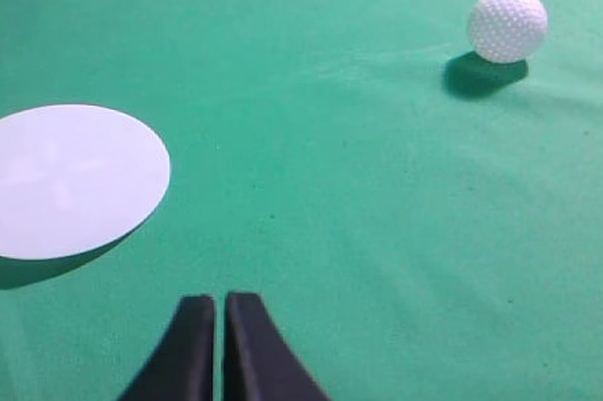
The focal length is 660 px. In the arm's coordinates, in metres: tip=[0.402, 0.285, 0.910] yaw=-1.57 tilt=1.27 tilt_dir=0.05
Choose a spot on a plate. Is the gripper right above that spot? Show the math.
Plate: at (53, 180)
Going straight down, the gripper lands: below the image
Error right in the image ≈ -0.103 m
Error up in the image ≈ 0.192 m
Image right, in the arm's axes = (cos(yaw), sin(yaw)) = (cos(-1.57), sin(-1.57)) = (0.001, -1.000)
Image up, in the arm's axes = (-sin(yaw), cos(yaw)) = (1.000, 0.001)
Move = error right × image right + error up × image up = -0.103 × (0.001, -1.000) + 0.192 × (1.000, 0.001) = (0.192, 0.103) m
Goal = tip + move = (0.402, 0.285) + (0.192, 0.103) = (0.594, 0.388) m
Distance to move = √(0.192² + 0.103²) = 0.218 m
Lined up (within 0.02 m)? 0.218 ≥ 0.02, so no
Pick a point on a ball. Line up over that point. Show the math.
Ball: at (508, 23)
Going straight down, the gripper lands: below the image
Error right in the image ≈ 0.142 m
Error up in the image ≈ 0.252 m
Image right, in the arm's axes = (cos(yaw), sin(yaw)) = (cos(-1.57), sin(-1.57)) = (0.001, -1.000)
Image up, in the arm's axes = (-sin(yaw), cos(yaw)) = (1.000, 0.001)
Move = error right × image right + error up × image up = 0.142 × (0.001, -1.000) + 0.252 × (1.000, 0.001) = (0.252, -0.142) m
Goal = tip + move = (0.402, 0.285) + (0.252, -0.142) = (0.654, 0.143) m
Distance to move = √(0.252² + (-0.142)²) = 0.289 m
Lined up before the move (within 0.02 m)? 0.289 ≥ 0.02, so no
